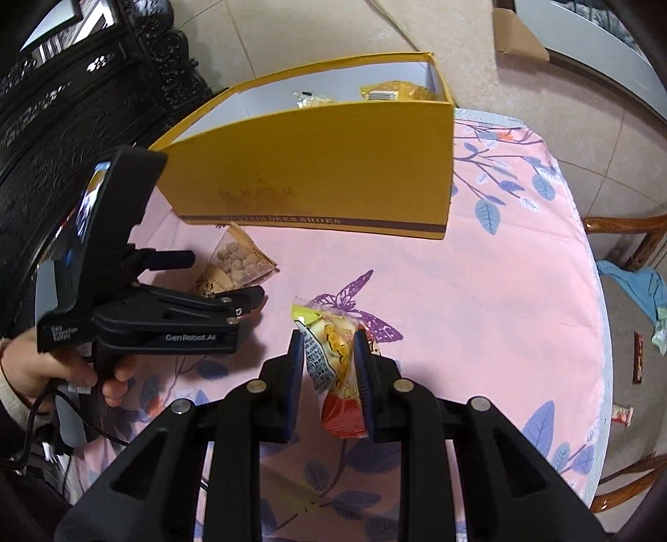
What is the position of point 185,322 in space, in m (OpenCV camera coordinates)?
(-0.073, 0.025, 0.113)

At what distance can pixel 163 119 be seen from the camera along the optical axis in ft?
1.36

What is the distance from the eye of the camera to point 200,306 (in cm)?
12.9

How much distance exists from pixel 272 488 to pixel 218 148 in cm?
25.7

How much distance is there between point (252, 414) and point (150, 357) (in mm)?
210

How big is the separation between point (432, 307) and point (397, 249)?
0.06 m

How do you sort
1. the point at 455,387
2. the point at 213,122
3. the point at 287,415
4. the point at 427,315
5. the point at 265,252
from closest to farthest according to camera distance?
the point at 287,415 → the point at 455,387 → the point at 427,315 → the point at 265,252 → the point at 213,122

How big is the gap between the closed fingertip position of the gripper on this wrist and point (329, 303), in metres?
0.06

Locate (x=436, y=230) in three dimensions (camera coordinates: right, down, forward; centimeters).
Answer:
(8.6, -3.4, 19.4)

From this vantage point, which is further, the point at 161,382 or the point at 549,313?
the point at 161,382

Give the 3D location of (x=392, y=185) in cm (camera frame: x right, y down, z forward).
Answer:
(4.3, -6.1, 16.9)

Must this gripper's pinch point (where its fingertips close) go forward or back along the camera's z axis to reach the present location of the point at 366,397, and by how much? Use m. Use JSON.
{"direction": "back", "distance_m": 0.052}

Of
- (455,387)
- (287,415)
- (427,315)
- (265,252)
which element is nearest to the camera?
(287,415)

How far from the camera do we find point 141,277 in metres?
0.27

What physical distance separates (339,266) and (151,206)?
0.41 meters

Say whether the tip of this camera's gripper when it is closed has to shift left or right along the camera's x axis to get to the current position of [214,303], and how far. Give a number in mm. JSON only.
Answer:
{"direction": "left", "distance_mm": 67}

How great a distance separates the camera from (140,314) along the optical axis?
0.10 metres

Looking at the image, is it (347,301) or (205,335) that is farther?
(347,301)

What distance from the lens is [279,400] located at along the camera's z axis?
73 millimetres

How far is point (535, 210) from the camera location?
19.2 cm

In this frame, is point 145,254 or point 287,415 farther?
point 145,254

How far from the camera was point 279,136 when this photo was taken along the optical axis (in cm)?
15.8

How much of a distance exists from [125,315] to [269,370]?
0.253 feet

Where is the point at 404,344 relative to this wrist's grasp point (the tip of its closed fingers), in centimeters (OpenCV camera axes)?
(4.7, 1.1, 3.2)

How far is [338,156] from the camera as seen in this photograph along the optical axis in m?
0.16

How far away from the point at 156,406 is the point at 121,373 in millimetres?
76

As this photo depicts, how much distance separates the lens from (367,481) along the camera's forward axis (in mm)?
115
